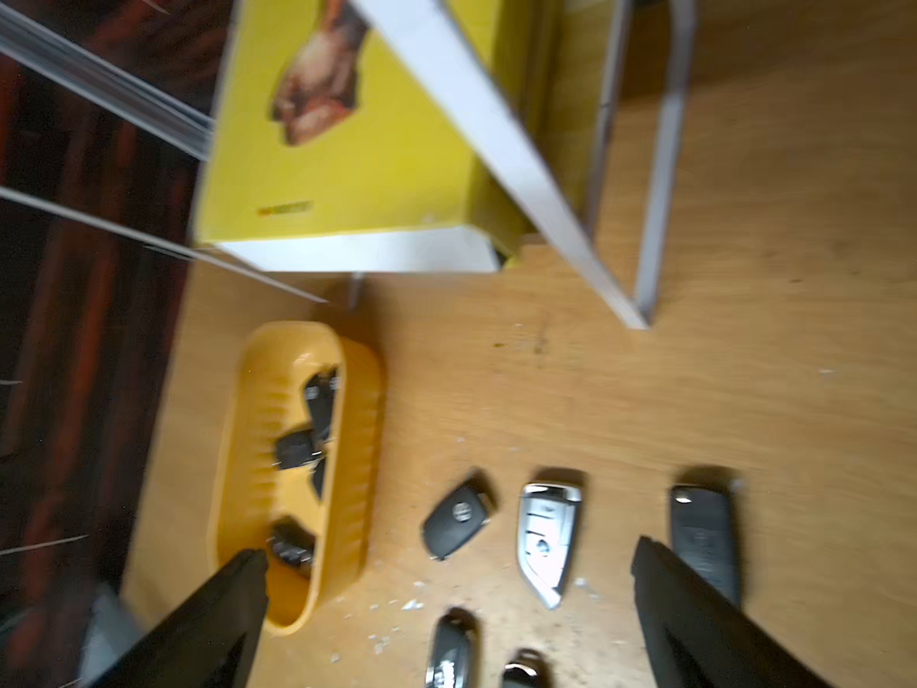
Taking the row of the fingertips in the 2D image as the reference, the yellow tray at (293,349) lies above it.
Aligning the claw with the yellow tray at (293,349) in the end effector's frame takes 168 millimeters to the left and 110 millimeters down.
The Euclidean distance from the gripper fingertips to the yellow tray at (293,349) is 379 millimeters.
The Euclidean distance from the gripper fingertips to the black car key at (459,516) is 217 millimeters.
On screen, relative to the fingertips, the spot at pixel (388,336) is higher.
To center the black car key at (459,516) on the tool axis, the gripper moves 13 millimeters to the right and 156 millimeters down.
